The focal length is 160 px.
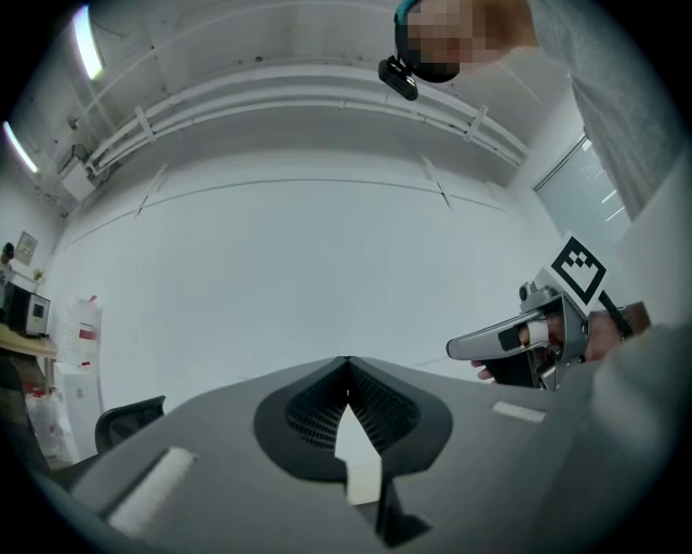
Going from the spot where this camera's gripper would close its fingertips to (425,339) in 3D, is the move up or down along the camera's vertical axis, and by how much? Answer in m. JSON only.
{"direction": "down", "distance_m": 0.222}

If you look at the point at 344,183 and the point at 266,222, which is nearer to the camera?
the point at 266,222

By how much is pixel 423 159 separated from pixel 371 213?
999 mm

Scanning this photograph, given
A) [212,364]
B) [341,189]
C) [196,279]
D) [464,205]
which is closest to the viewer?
[212,364]

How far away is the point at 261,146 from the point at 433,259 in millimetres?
1644

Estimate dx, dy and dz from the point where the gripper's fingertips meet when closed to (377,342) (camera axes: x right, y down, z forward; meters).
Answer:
(0.128, 0.216, 0.517)

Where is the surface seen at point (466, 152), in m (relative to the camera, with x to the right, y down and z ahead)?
(1.590, -1.621, 1.515)

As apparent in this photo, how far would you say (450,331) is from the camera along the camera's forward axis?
66.4 cm

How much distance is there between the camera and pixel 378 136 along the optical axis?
1.349 metres

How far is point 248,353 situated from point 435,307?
84.0 cm

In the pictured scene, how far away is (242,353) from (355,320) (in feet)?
1.577

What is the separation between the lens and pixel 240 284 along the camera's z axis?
0.668m

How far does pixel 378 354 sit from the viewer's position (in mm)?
608

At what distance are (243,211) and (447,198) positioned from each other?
54.75 inches

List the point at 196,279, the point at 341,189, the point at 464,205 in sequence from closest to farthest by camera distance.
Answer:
the point at 196,279
the point at 341,189
the point at 464,205

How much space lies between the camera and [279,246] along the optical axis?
2.484 ft

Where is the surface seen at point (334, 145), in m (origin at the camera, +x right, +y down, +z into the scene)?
(-0.084, -1.126, 1.182)

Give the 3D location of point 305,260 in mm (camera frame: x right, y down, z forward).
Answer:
(-180, -74, 740)

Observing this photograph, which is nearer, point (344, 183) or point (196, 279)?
point (196, 279)

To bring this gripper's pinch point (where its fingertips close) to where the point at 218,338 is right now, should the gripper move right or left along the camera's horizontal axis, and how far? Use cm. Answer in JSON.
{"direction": "left", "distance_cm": 54.1}

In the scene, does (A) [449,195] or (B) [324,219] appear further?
(A) [449,195]

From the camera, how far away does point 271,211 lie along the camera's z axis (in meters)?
0.839

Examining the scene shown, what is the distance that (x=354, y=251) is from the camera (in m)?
0.780

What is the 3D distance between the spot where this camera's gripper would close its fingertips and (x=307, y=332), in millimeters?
559

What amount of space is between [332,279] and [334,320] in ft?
0.589

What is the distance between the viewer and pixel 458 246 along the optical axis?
0.869 meters

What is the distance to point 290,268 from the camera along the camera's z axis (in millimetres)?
717
